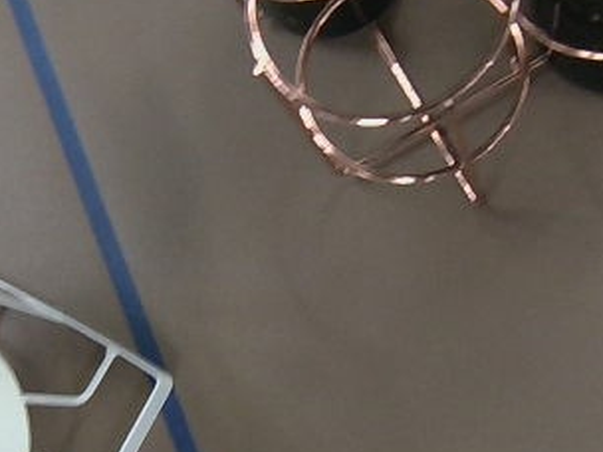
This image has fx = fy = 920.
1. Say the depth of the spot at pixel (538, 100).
Along the camera's viewing axis, the spot at pixel (538, 100) is 39.3 centimetres out.
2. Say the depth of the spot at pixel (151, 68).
Along the camera's viewing axis, the spot at pixel (151, 68) is 44.7 centimetres out.
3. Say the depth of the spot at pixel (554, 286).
Along the camera's viewing axis, the spot at pixel (554, 286) is 37.0 centimetres out.
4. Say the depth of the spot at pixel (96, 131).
Along the camera's viewing axis, the spot at pixel (96, 131) is 44.7 centimetres out.
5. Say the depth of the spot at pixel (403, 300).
Along the camera's viewing axis, the spot at pixel (403, 300) is 38.5 centimetres out.
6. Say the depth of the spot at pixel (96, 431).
Along the camera's viewing axis, the spot at pixel (96, 431) is 40.7 centimetres out.
